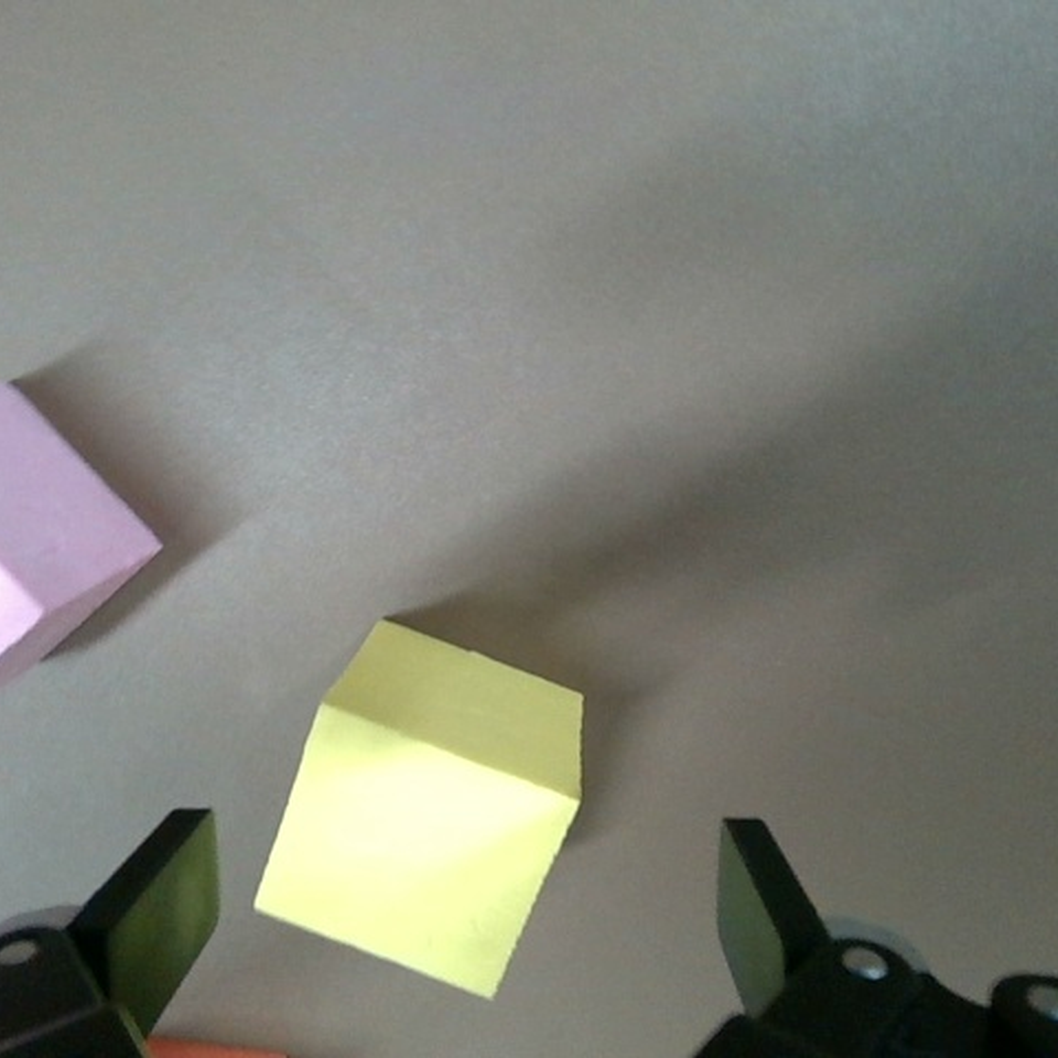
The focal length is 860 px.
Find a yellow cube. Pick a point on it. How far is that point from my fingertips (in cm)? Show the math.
Where the fingertips would meet: at (469, 861), depth ≈ 16.4 cm
Yellow cube: at (428, 803), depth ≈ 19.9 cm
Forward = object depth - fingertip depth = 19.9 - 16.4 = 3.5 cm
Right of the fingertips ≈ -1.2 cm
Down from the fingertips ≈ -0.1 cm
Straight-line distance = √(forward² + right² + down²) = √(3.5² + (-1.2)² + (-0.1)²) = 3.7 cm
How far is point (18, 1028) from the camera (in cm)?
8.6
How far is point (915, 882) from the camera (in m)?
0.260
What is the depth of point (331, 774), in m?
0.198
